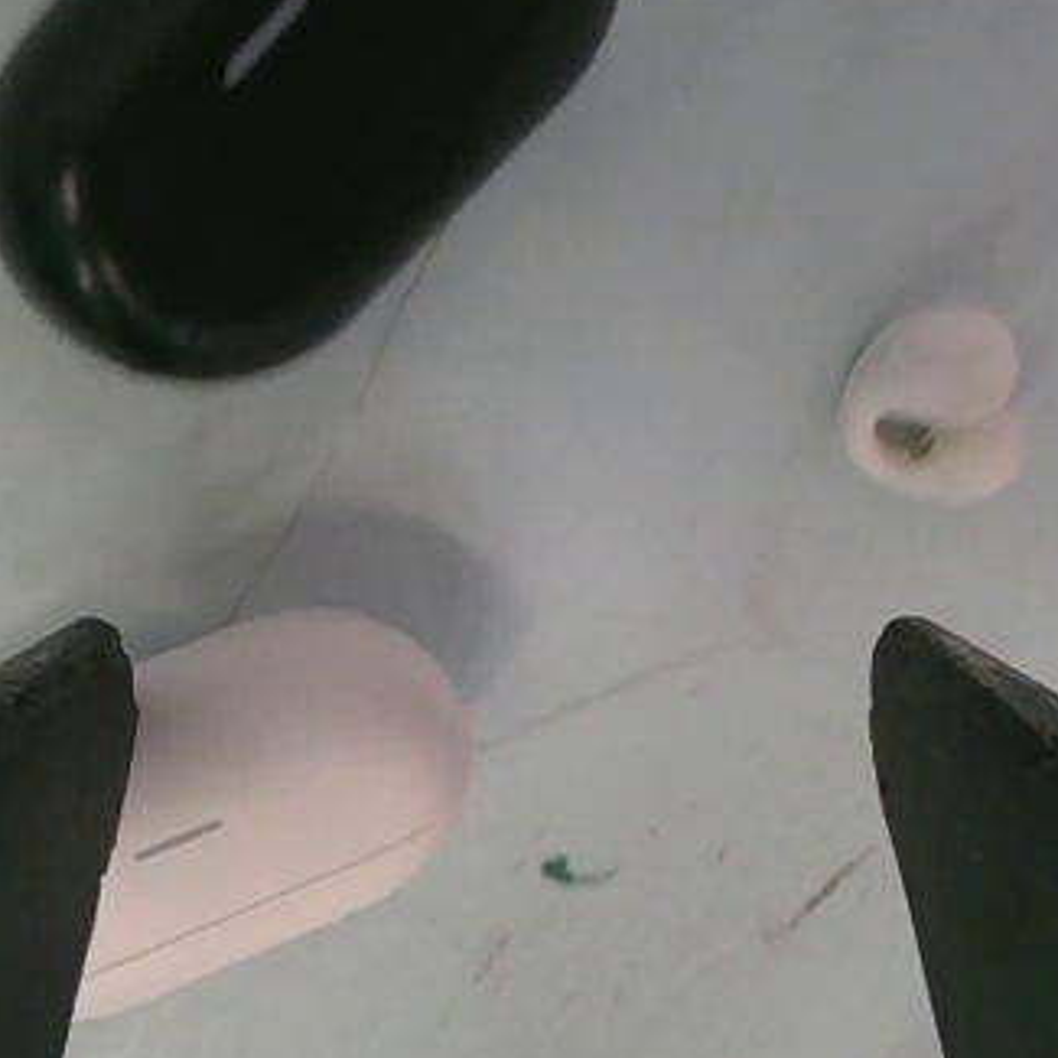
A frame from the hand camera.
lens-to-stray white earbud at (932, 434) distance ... 18.1 cm
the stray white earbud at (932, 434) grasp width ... 2.0 cm
